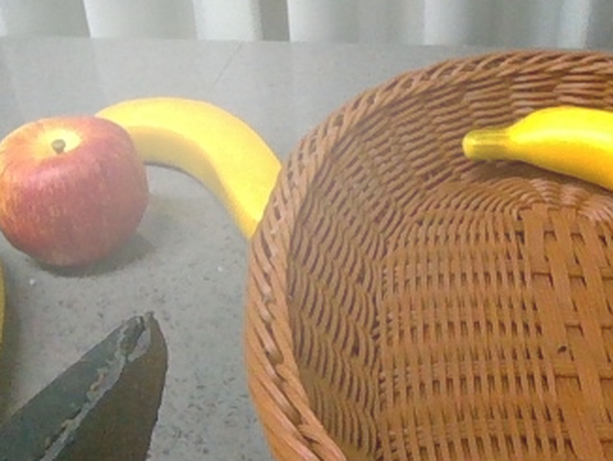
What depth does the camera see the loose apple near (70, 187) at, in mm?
349 mm
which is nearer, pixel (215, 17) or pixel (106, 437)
pixel (106, 437)
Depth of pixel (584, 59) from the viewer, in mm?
392 mm
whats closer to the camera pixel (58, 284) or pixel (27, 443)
pixel (27, 443)
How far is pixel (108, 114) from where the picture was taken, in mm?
454 mm
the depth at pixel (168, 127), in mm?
429 mm
